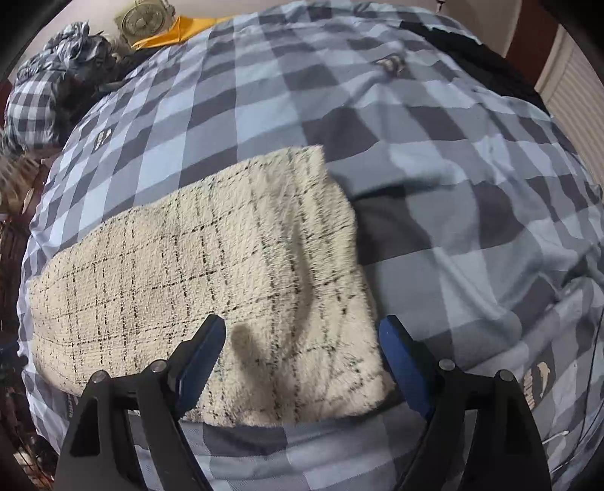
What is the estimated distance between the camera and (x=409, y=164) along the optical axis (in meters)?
0.203

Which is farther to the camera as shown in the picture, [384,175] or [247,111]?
[247,111]

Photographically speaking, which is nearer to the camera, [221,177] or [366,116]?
[221,177]

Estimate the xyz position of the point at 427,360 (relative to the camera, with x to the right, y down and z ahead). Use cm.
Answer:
(4.9, 3.9, 7.5)

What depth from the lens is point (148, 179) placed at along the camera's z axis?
0.804 ft

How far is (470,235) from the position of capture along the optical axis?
0.175 m

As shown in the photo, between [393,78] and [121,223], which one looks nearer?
[121,223]

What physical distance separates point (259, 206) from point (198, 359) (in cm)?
10.5

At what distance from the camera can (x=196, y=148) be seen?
0.813ft

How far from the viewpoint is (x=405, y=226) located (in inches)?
7.31

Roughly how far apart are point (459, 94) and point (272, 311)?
0.414m

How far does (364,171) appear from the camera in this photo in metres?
0.205

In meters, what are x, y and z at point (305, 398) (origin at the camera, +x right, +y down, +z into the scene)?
(0.002, 0.080, 0.119)

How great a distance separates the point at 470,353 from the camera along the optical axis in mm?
147

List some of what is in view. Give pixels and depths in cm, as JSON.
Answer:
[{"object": "checked blanket", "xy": [433, 113], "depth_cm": 22.7}, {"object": "cream sweater", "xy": [211, 272], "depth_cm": 14.9}]

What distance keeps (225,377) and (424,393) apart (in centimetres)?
10.9

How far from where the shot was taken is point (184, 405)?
0.204 feet

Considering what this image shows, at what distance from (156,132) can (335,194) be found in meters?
0.324
